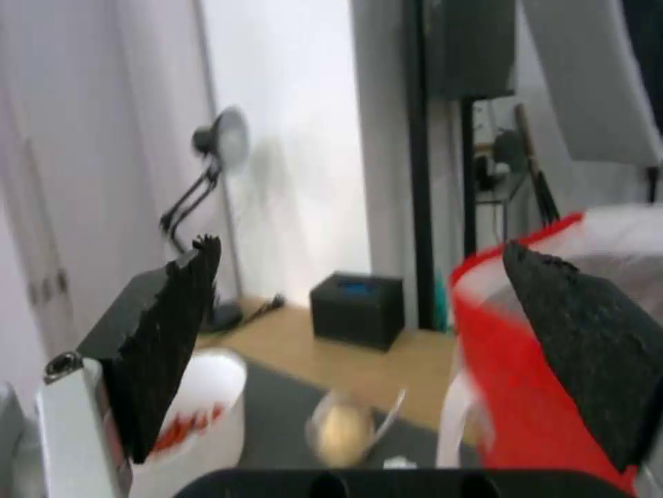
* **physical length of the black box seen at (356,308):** 0.227m
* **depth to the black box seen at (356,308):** 0.767m
